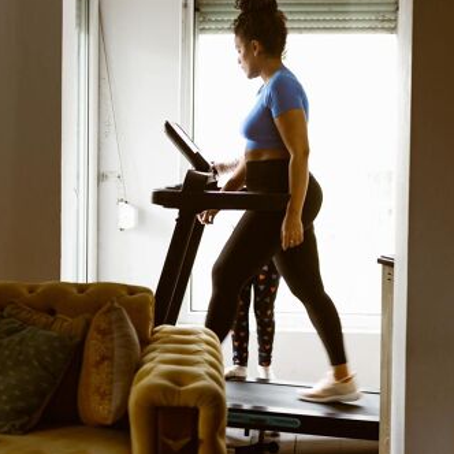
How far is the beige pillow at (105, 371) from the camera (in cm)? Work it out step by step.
Endpoints: (114, 299), (96, 426)
True size ≈ 35.8 cm
Size in the image = √((114 - 96)² + (426 - 299)²) = 128 px
Focal length ≈ 1140 px
Distance = focal length · true size / size in the image = 1140 · 35.8 / 128 = 318.8 cm
